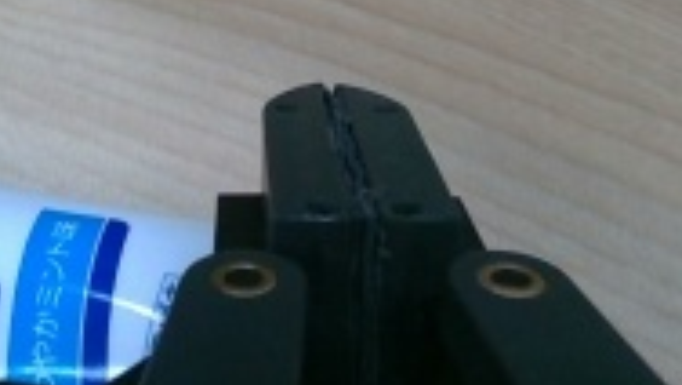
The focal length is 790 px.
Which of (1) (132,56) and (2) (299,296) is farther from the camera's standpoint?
(1) (132,56)

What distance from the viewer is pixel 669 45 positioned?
0.540 ft

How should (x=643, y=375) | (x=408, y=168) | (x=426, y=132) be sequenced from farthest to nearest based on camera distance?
(x=426, y=132) → (x=408, y=168) → (x=643, y=375)

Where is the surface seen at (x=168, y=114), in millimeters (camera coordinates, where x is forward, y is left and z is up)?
(153, 34, 15)

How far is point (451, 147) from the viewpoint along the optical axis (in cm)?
15.4

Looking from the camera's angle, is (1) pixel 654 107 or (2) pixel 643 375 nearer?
(2) pixel 643 375

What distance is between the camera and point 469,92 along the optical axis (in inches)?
6.24

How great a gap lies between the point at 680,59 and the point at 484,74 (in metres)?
0.04

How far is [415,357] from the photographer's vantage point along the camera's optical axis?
82mm

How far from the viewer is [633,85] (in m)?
0.16

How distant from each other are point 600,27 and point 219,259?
0.12m

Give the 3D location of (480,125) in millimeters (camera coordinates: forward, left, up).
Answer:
(156, -27, 13)

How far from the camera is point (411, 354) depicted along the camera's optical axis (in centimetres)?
8.2

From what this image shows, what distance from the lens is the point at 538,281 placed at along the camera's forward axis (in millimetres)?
74

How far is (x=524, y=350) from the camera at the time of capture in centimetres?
6.4

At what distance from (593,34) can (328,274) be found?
0.354ft

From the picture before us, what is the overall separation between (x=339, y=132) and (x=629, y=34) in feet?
0.31

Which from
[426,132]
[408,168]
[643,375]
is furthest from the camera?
[426,132]

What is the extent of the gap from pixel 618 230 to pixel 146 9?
102 millimetres

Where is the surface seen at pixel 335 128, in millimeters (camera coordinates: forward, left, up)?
(97, 1, 8)

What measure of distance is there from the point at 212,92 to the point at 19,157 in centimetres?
4.0

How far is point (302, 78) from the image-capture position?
0.16 m

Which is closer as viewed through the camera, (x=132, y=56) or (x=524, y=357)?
(x=524, y=357)
